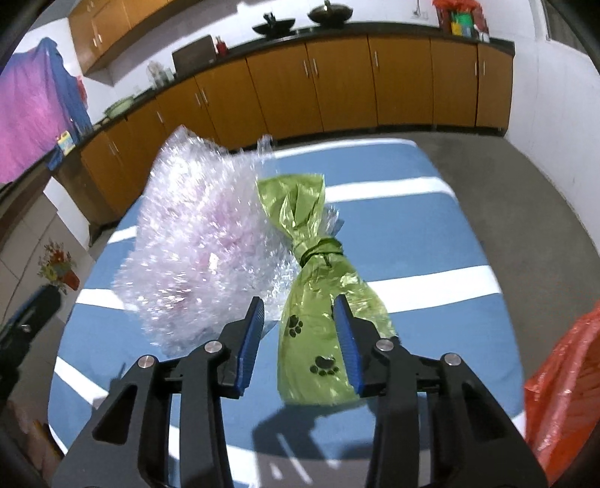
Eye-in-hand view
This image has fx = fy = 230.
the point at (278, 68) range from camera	1120 mm.
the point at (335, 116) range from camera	1352 mm.
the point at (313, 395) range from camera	106 mm.
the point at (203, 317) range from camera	147 mm.
